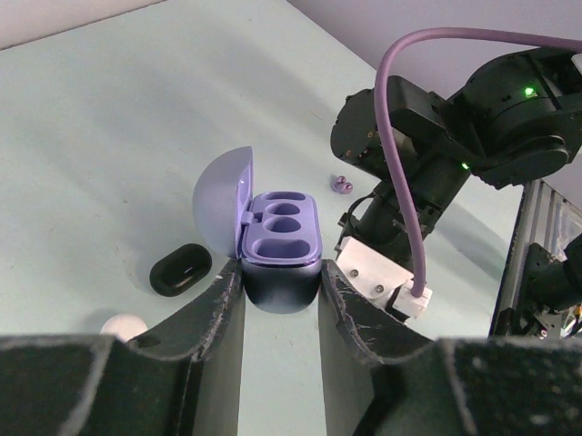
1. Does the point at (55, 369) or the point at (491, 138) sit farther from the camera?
Looks like the point at (491, 138).
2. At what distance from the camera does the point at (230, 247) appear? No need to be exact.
Close to 131 mm.
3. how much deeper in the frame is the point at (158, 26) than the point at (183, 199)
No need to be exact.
That's about 152 mm.
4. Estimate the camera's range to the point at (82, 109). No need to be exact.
Roughly 468 mm from the viewpoint.
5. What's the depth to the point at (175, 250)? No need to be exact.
Close to 417 mm.
